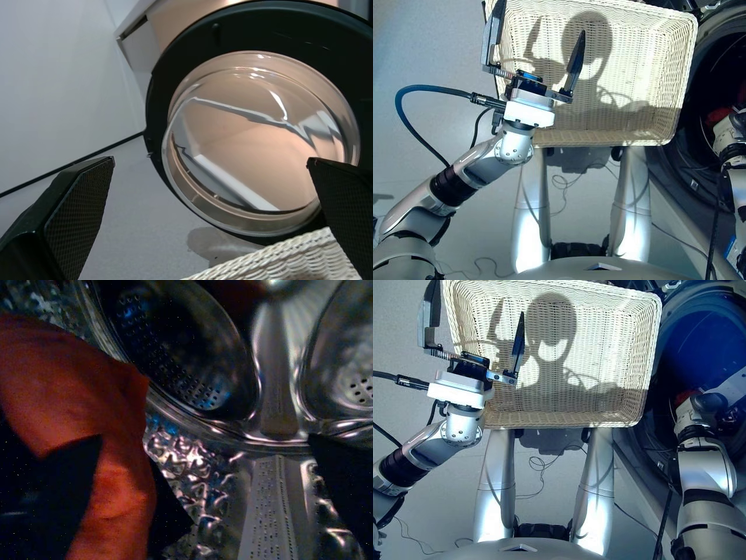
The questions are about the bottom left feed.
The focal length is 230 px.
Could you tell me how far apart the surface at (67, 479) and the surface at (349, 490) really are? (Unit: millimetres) 93
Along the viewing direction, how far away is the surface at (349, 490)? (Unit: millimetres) 74
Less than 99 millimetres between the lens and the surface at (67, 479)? yes
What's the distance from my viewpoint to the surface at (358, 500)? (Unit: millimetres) 70
